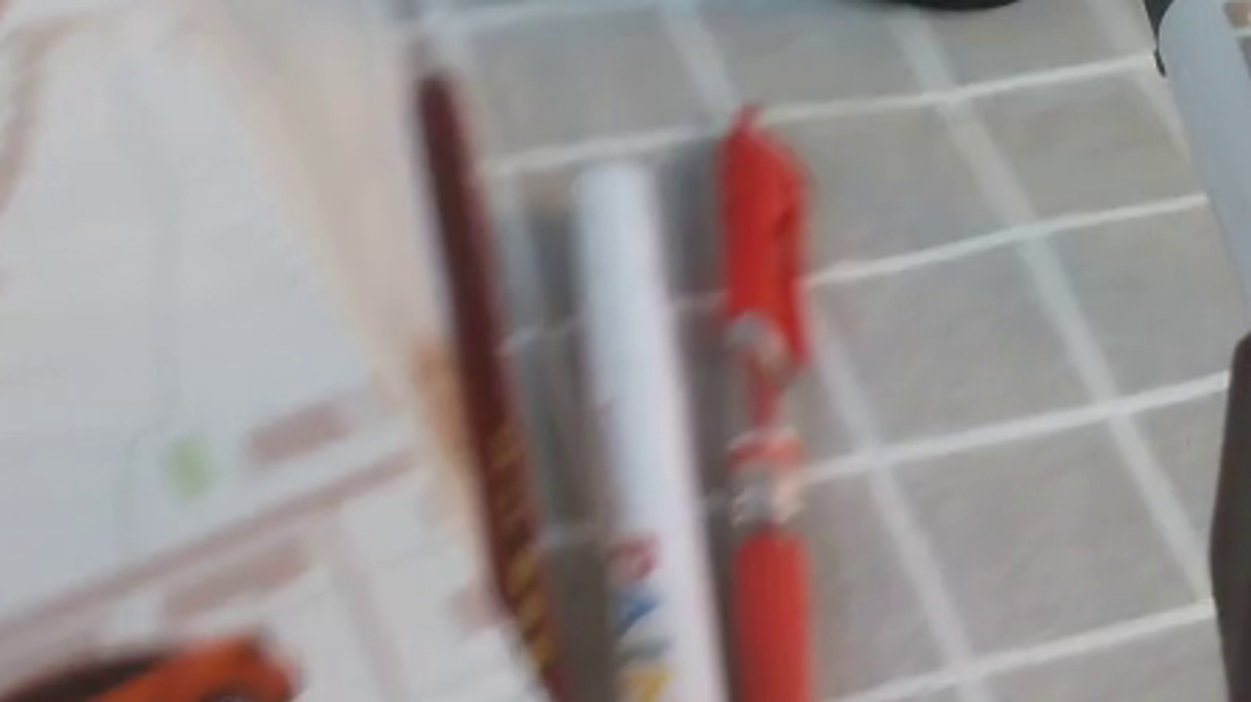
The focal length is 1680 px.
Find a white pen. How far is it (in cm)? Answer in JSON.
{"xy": [661, 591], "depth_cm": 25.3}
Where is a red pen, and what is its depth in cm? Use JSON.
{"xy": [762, 179], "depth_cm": 31.4}
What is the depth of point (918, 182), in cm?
33.2
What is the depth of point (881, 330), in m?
0.307
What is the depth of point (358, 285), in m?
0.266
